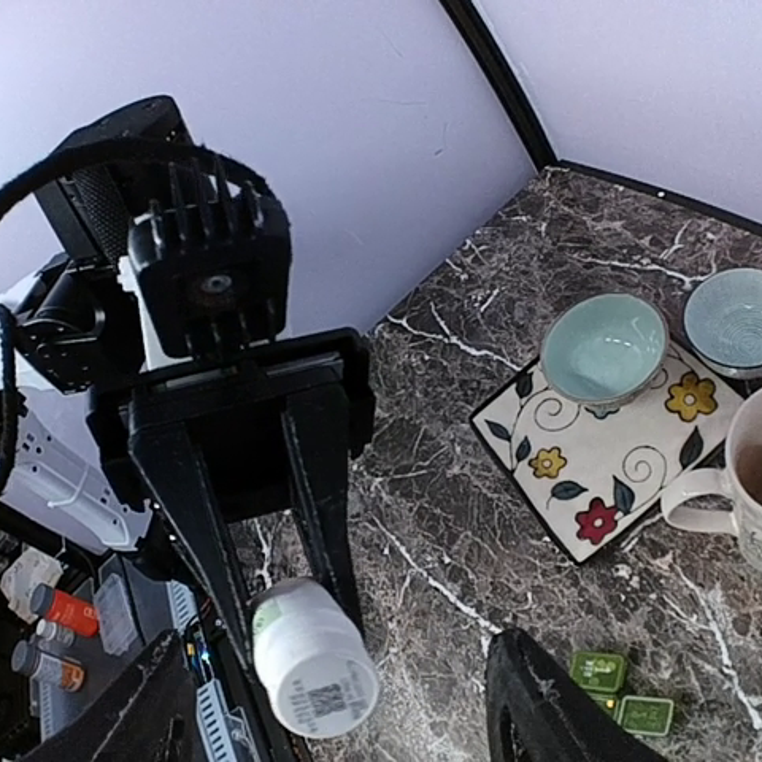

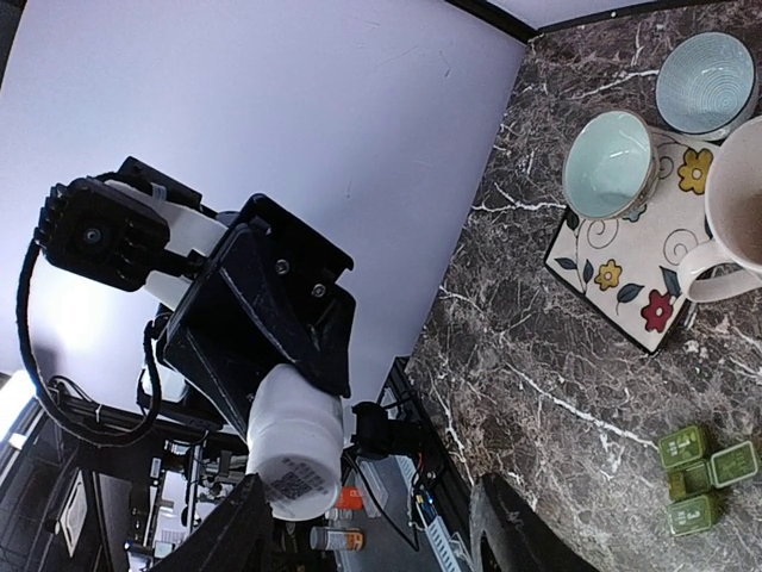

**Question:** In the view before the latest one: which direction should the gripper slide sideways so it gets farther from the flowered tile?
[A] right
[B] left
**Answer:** B

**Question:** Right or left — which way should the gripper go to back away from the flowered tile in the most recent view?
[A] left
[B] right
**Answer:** A

